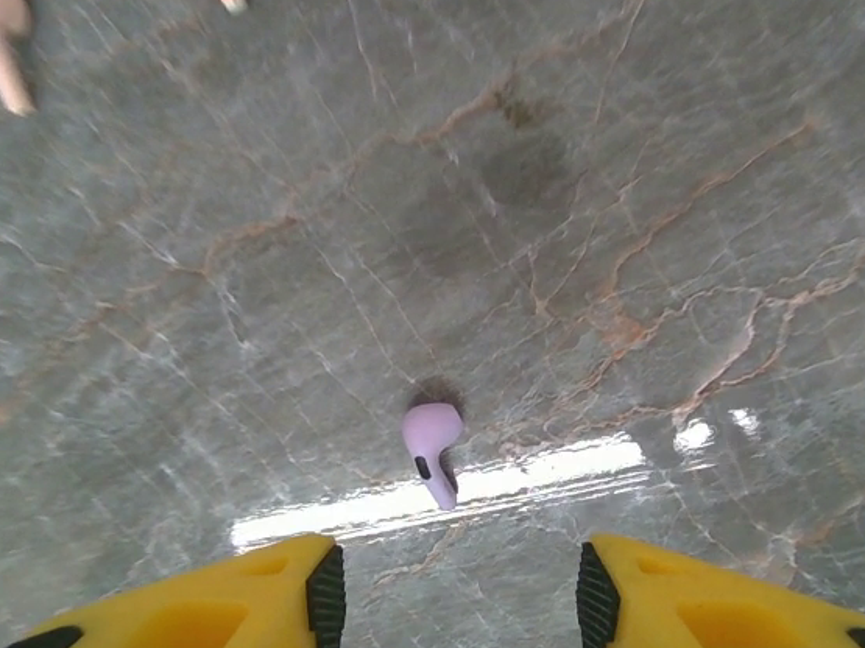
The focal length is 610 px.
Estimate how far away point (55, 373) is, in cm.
17.9
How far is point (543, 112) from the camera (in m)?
0.152
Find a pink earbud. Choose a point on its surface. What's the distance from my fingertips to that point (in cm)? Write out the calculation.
Where the fingertips would meet: pixel (460, 562), depth ≈ 9.3 cm
Pink earbud: pixel (432, 427), depth ≈ 16.2 cm
Ahead = object depth − fingertip depth = 16.2 − 9.3 = 6.9 cm
Right of the fingertips ≈ -0.7 cm
Down from the fingertips ≈ -1.0 cm
Total distance = √(ahead² + right² + down²) = √(6.9² + (-0.7)² + (-1.0)²) = 7.0 cm
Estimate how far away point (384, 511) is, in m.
0.180
